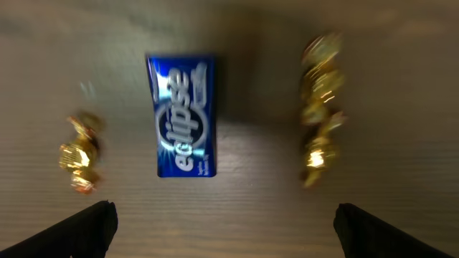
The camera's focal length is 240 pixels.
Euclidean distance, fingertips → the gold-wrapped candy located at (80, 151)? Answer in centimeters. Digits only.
11

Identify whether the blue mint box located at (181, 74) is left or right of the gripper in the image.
left

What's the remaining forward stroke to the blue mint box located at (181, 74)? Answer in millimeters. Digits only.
58

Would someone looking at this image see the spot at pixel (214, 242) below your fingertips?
yes

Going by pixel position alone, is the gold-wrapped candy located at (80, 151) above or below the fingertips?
above

